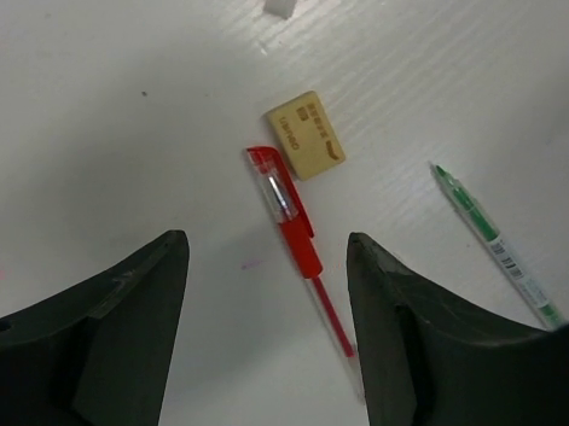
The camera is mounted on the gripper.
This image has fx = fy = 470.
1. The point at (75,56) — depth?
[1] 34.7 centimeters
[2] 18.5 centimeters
[2]
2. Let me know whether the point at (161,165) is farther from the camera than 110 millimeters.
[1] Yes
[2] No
[1]
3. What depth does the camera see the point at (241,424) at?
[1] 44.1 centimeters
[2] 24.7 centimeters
[2]
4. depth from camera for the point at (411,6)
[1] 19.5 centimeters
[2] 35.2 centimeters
[1]
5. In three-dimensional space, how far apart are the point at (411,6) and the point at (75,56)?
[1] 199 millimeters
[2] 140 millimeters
[2]
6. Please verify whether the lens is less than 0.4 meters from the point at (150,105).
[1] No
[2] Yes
[2]
